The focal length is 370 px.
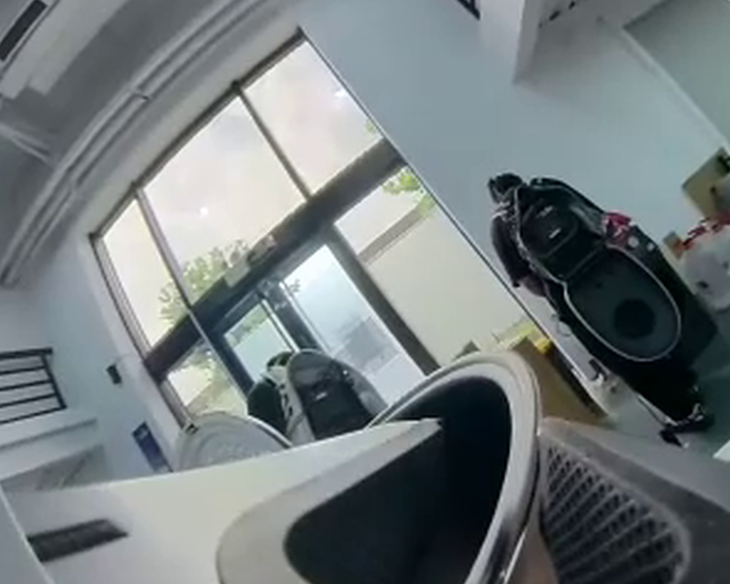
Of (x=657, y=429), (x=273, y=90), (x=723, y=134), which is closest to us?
(x=657, y=429)

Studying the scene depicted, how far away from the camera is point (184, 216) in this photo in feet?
13.151

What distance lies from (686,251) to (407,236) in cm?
226.7

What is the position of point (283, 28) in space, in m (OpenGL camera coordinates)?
(-1.029, 2.695, -3.486)

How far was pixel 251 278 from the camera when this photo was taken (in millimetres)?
3665

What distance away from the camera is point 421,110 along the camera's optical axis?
297.3 cm

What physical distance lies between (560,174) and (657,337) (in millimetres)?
1992

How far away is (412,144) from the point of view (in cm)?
301.5

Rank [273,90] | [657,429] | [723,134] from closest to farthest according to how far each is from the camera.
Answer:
[657,429] → [723,134] → [273,90]

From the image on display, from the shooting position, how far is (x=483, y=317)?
307.5 centimetres

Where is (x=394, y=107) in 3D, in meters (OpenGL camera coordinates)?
(0.194, 1.615, -3.061)

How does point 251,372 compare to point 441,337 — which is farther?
point 251,372

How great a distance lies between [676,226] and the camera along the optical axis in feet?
7.355

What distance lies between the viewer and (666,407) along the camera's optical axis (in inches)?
49.00

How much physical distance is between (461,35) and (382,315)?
265.5 cm

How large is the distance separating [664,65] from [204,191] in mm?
4799

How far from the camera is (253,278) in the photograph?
3.665 meters

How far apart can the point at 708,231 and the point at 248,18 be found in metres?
4.632

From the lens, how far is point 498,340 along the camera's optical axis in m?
3.035

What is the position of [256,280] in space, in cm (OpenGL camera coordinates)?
(-103.6, 9.4, -367.4)

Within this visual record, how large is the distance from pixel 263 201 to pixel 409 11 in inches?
91.72

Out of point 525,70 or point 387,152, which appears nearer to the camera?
point 525,70

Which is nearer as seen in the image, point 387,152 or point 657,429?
point 657,429
